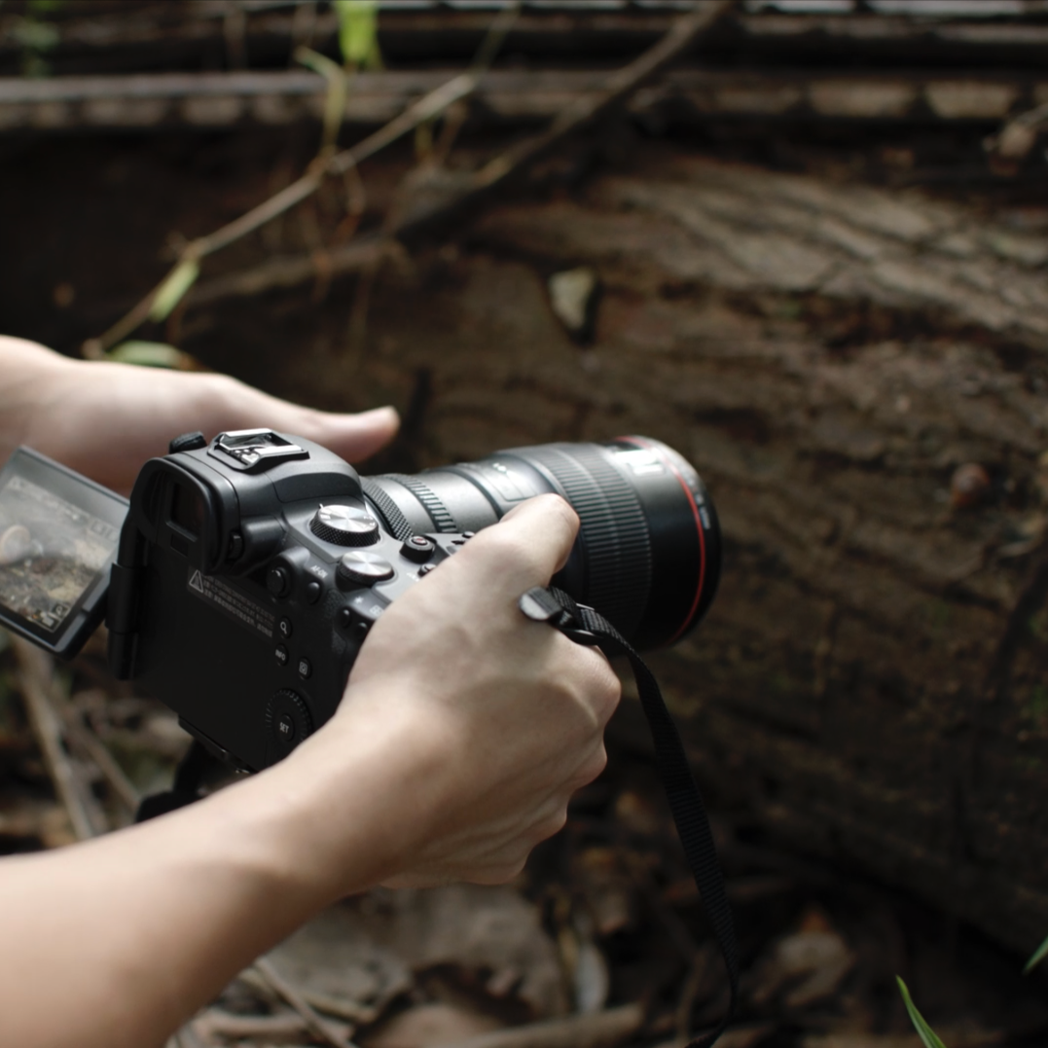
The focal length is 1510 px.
[request] Is the red ring on lens at (696, 529) or the camera lens at (614, 538) the larger object? Tell me briefly.
[reply] The camera lens.
[request] What's the physical length of the lens focus ring at (604, 531)? I need it in cm. Tell me briefly.
[reply] around 7.1 cm
[request] Estimate how far from the lens the lens focus ring at (604, 531) is. I need it in cm. Tell me briefly.
[reply] 55.9 cm or so.
[request] What distance separates the red ring on lens at (696, 529) from the lens focus ring at (604, 531)? I need it in cm. Tell me briefly.
[reply] Straight line: 4.2 cm.
[request] What depth does the camera see the fallen log at? I need it in cm. Tell me briefly.
[reply] Estimated at 65.9 cm.
